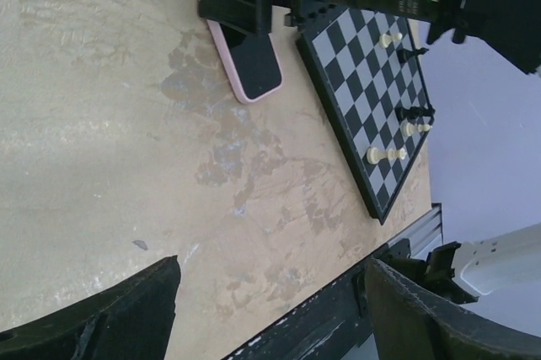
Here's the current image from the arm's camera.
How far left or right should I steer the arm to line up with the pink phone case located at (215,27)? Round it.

6 cm left

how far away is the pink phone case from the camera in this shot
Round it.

about 34 cm

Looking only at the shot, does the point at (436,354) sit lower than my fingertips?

yes

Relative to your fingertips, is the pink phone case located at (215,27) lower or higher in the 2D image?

higher

